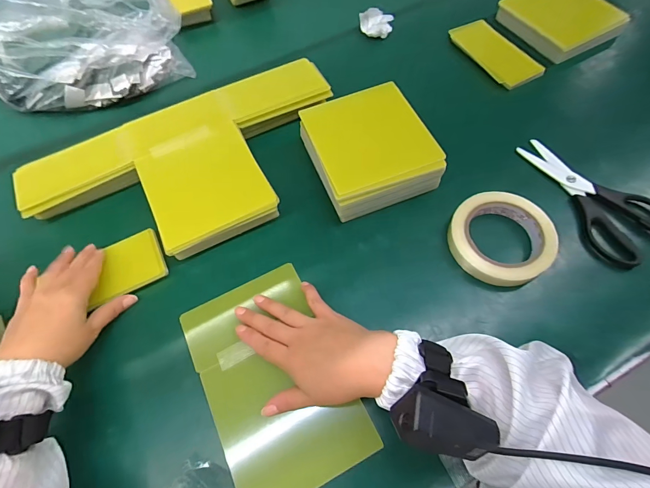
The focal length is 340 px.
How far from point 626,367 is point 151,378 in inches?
18.66

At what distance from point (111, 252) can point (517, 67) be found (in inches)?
23.53

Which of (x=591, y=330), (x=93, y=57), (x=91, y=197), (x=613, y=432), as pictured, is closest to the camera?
(x=613, y=432)

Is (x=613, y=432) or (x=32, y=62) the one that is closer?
(x=613, y=432)

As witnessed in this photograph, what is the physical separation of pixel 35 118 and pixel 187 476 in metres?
0.59

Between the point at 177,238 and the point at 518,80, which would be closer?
the point at 177,238

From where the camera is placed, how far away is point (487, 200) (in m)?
0.39

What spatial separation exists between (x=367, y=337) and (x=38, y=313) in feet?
1.01

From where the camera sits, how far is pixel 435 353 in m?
0.28

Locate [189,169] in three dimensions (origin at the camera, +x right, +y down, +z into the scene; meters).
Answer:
(-0.169, -0.093, 0.423)

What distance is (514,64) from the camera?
19.26 inches

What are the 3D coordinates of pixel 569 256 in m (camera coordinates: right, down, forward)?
(0.296, 0.015, 0.411)

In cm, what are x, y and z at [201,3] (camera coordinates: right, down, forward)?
(-21.8, -42.2, 59.8)

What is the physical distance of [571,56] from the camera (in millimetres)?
501

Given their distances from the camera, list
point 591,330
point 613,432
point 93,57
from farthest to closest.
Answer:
point 93,57 → point 591,330 → point 613,432

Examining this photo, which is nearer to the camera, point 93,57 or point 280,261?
point 280,261

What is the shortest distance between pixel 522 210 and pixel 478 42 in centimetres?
29.4

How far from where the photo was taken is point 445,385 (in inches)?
9.65

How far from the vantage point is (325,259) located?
403mm

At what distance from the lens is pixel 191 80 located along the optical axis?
0.56 metres

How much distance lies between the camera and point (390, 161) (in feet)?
1.38

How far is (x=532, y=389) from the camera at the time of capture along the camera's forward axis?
26.3 centimetres

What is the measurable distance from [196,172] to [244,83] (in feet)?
0.48
